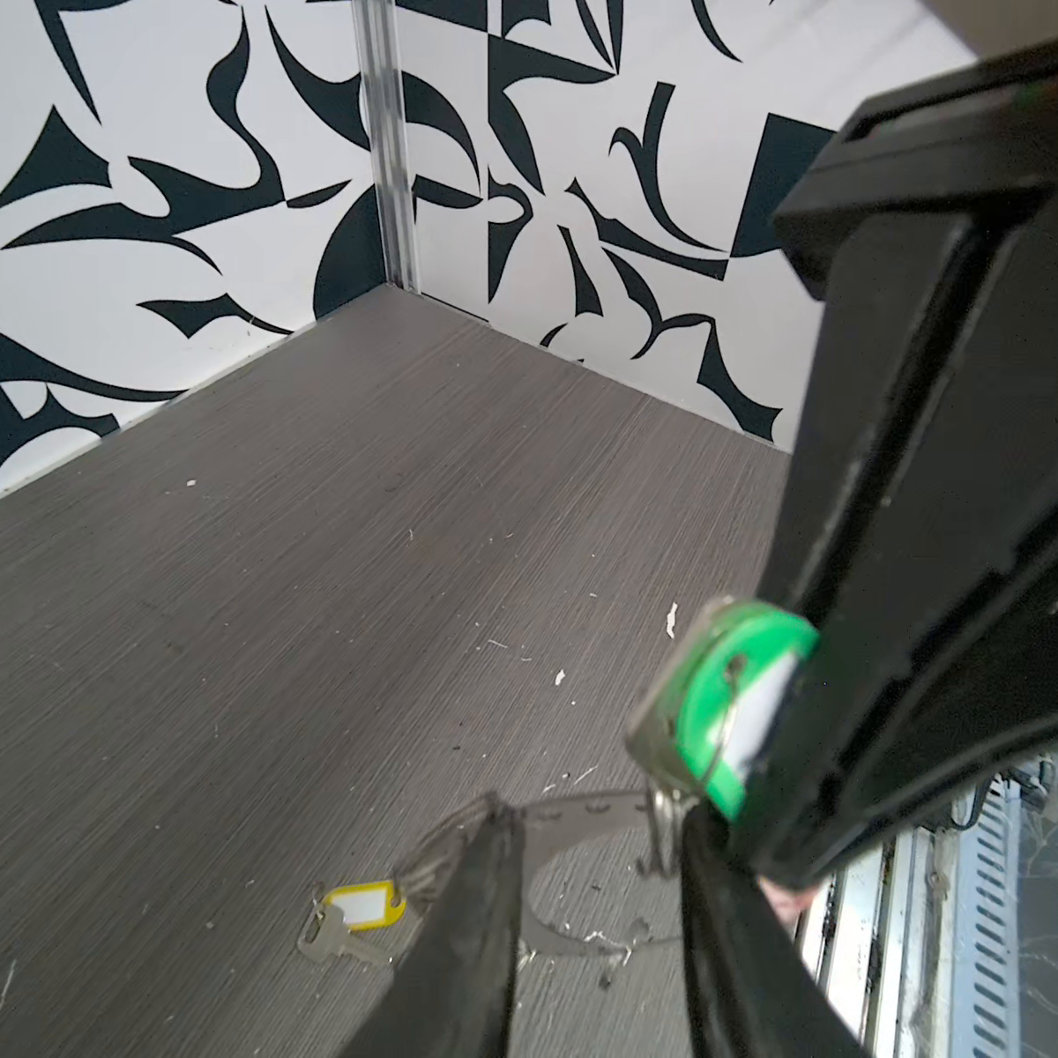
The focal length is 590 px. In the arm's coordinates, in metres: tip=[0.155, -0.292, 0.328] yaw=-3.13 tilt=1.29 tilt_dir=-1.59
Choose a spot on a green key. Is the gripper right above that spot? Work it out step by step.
Green key: at (728, 707)
Where the gripper would land: (593, 848)
Offset right in the picture ≈ 0.013 m
Offset up in the picture ≈ 0.003 m
Picture right, in the arm's axes = (cos(yaw), sin(yaw)) = (cos(-3.13), sin(-3.13)) = (-1.000, -0.012)
Picture up, in the arm's axes = (-sin(yaw), cos(yaw)) = (0.012, -1.000)
Move = offset right × picture right + offset up × picture up = 0.013 × (-1.000, -0.012) + 0.003 × (0.012, -1.000) = (-0.013, -0.003) m
Goal = tip + move = (0.155, -0.292) + (-0.013, -0.003) = (0.142, -0.295) m
Distance to move = √((-0.013)² + (-0.003)²) = 0.013 m
Lined up (within 0.02 m)? 0.013 < 0.02, so yes
